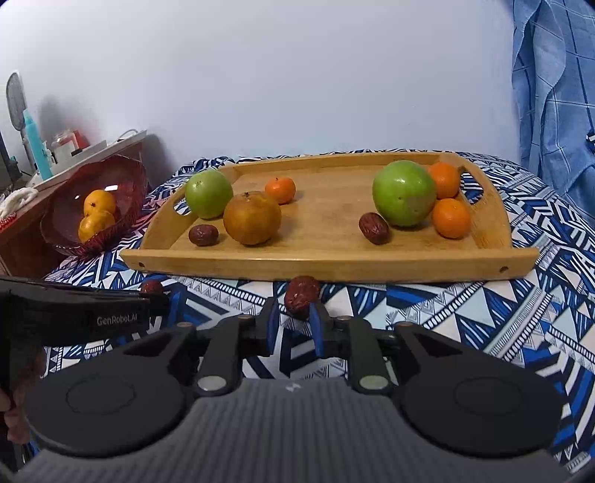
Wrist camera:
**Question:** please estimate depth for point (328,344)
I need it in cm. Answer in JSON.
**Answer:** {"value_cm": 9.4}

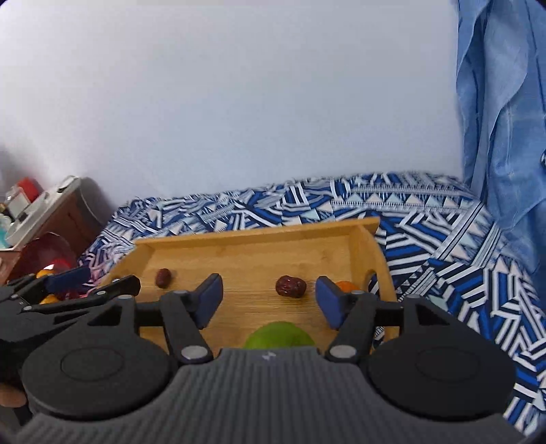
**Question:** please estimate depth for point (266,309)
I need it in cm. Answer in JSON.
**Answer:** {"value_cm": 25.8}

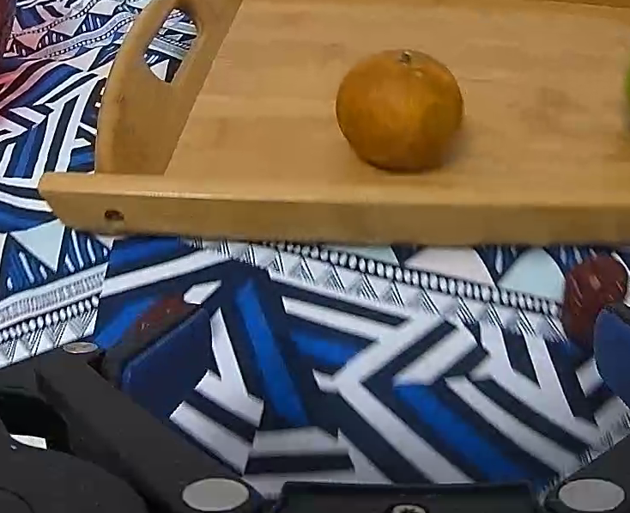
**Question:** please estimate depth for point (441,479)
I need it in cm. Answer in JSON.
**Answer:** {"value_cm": 18.5}

